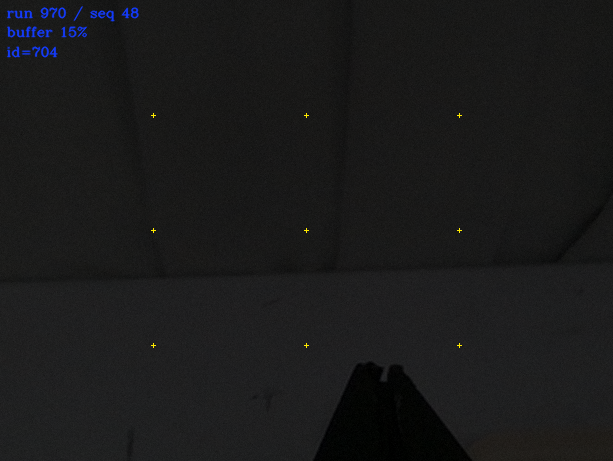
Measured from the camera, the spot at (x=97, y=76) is 396 millimeters away.
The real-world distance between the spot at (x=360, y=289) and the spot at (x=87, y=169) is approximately 196 millimeters.
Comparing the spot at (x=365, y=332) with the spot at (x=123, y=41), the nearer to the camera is the spot at (x=123, y=41).
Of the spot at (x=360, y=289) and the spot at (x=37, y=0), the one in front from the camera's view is the spot at (x=37, y=0).
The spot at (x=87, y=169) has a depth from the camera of 437 millimeters.
